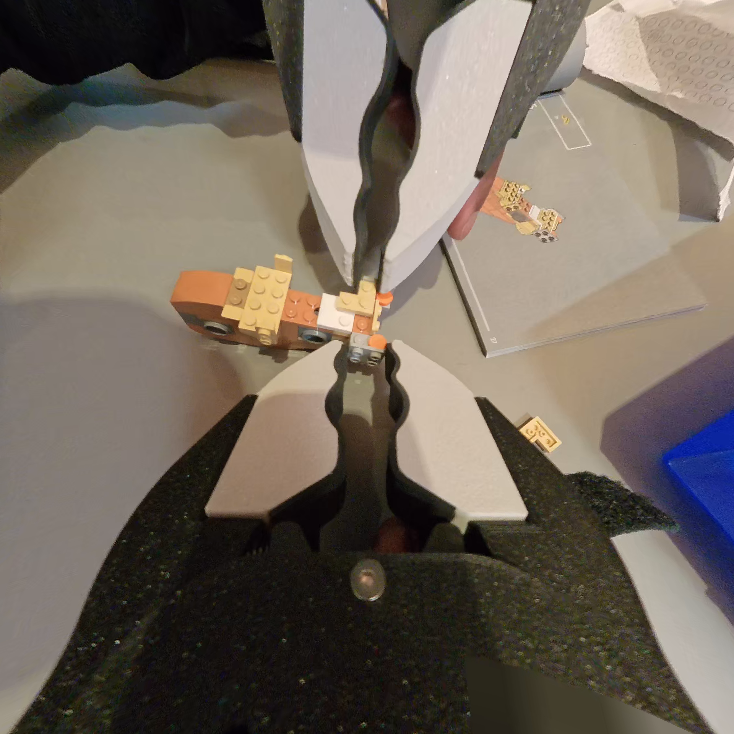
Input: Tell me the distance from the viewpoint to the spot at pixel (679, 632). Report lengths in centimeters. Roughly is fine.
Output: About 12 centimeters
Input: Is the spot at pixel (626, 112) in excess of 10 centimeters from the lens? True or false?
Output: True
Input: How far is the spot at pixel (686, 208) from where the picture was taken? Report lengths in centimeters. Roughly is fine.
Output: About 19 centimeters
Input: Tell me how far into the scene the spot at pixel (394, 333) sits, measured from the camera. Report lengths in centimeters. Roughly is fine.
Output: About 17 centimeters
